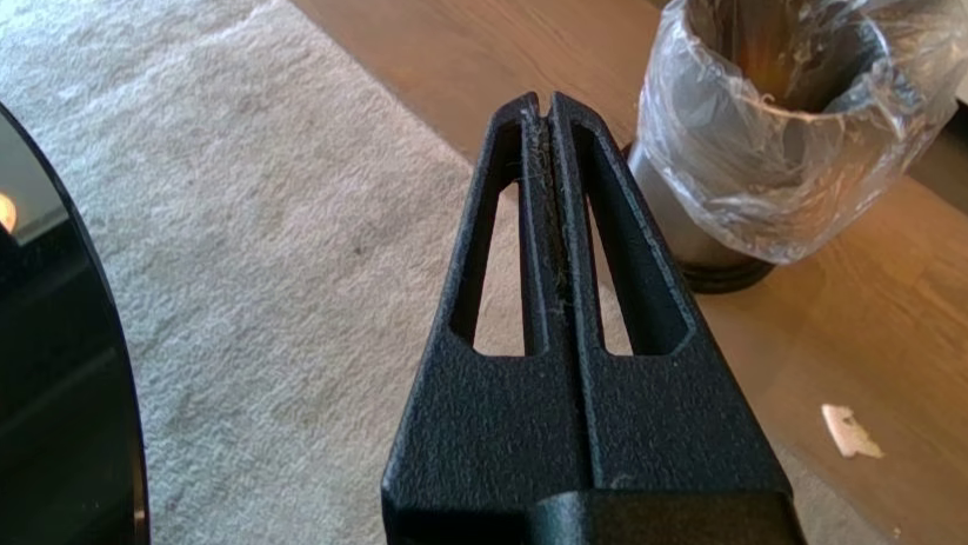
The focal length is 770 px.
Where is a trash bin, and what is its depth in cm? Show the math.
Pixel: (825, 118)
Opposite edges: (638, 125), (930, 140)
Apparent size = sqrt((930 - 638)^2 + (140 - 125)^2) = 292 px
True size ≈ 25.5 cm
Distance = focal length * true size / apparent size = 770 * 25.5 / 292 = 67.2 cm
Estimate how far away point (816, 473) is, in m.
0.779
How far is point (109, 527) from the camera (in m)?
0.316
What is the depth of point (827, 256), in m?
0.937
